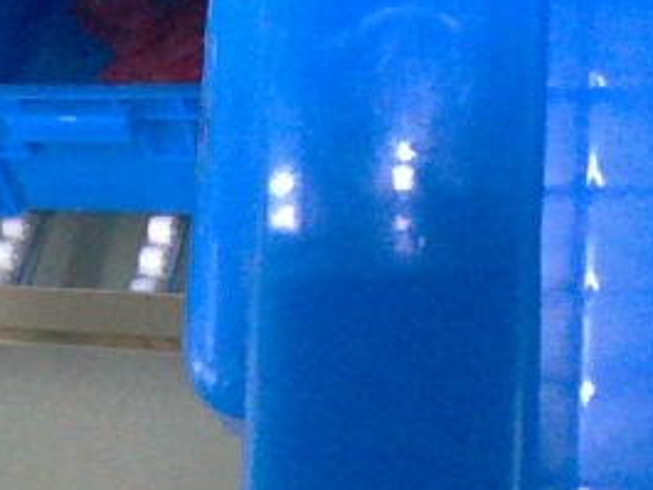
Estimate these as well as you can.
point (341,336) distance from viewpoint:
6.3 cm.
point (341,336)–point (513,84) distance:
2.0 cm.
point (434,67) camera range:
6.7 cm.
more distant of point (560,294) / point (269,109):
Point (560,294).
